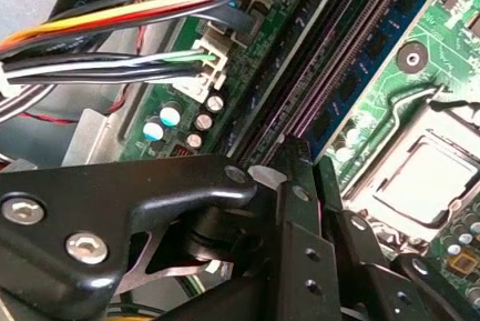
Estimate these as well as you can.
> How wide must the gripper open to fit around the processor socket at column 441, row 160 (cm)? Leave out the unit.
5.5
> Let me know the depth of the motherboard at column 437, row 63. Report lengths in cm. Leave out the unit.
16.7
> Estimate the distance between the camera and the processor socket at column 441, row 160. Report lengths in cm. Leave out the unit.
18.3
